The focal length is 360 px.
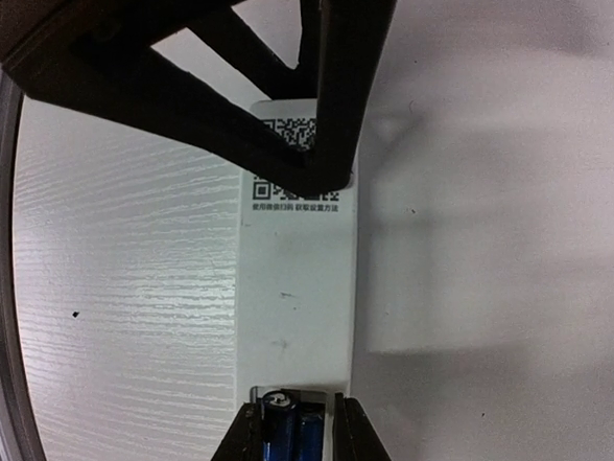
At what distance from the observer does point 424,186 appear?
0.116 m

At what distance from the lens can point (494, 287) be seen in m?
0.111

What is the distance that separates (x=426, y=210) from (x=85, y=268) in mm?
140

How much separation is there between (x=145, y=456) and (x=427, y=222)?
152 mm

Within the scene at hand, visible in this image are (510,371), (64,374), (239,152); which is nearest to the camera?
(239,152)

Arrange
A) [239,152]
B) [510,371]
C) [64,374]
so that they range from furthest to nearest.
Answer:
[64,374] > [510,371] > [239,152]

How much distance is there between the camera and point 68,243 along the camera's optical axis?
0.451 ft

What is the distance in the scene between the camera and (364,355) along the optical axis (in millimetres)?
116

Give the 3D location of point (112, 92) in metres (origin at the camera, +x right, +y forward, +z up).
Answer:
(-0.032, 0.050, 0.023)

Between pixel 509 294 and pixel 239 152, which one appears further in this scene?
pixel 509 294

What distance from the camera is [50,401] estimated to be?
13.6cm

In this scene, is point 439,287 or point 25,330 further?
point 25,330

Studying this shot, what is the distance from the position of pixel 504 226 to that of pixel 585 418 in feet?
0.292

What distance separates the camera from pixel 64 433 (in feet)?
0.441

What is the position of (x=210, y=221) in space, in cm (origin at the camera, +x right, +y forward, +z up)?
(-3.5, 12.7, 0.3)

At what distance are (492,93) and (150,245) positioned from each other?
0.465ft

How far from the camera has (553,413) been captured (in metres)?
0.103

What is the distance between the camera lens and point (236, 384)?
0.330ft

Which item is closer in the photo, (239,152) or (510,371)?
(239,152)

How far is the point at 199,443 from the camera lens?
0.123m

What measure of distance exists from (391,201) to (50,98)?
101mm

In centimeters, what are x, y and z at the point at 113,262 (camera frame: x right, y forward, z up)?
(-8.0, 13.3, -1.3)

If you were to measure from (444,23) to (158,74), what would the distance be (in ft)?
0.371
